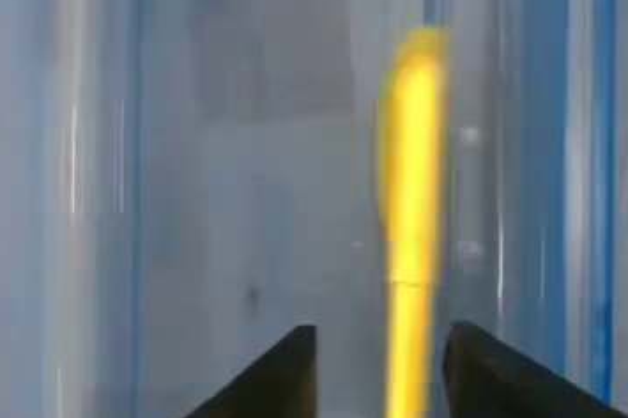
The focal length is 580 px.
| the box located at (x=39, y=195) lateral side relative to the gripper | Left. |
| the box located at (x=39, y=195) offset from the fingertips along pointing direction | 7.0cm. |
